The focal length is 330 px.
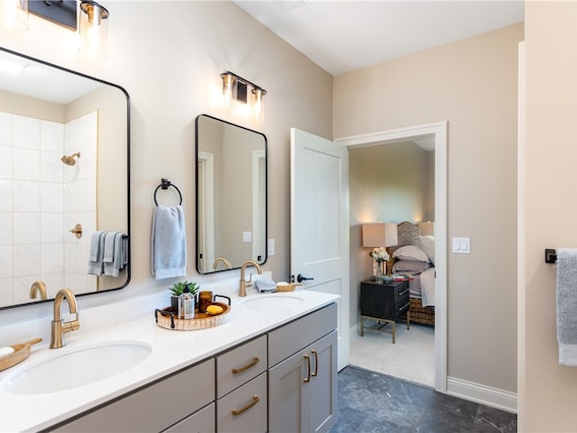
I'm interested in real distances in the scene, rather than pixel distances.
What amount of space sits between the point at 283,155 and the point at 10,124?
1.68 m

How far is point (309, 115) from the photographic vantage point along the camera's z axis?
2.85m

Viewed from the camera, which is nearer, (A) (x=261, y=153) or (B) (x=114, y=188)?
(B) (x=114, y=188)

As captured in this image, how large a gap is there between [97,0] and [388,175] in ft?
13.2

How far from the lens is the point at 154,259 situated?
1.63m

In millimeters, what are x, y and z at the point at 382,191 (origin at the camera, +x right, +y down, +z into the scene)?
(1275, -338, 4547)

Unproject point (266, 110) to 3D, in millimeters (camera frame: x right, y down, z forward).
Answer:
(-157, -765, 2414)

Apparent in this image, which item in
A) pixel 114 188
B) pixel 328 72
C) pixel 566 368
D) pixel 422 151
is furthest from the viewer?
pixel 422 151

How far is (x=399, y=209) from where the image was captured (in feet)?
16.9

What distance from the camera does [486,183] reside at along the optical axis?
97.3 inches

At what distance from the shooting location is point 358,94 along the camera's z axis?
10.0 feet

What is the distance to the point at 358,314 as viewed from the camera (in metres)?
3.88

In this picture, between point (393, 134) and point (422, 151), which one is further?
point (422, 151)

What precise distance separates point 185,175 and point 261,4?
1237mm

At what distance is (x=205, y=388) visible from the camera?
1.18m

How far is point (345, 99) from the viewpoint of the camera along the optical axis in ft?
10.3

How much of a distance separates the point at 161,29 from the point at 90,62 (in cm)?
44

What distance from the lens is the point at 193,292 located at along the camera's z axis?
5.09ft

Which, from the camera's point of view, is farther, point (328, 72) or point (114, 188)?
point (328, 72)

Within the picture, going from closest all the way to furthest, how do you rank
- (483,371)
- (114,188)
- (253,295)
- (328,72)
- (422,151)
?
1. (114,188)
2. (253,295)
3. (483,371)
4. (328,72)
5. (422,151)

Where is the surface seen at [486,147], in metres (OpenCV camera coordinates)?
(1.46, -0.51, 2.47)

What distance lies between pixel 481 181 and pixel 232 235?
186cm

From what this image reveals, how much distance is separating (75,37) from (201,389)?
1.48m
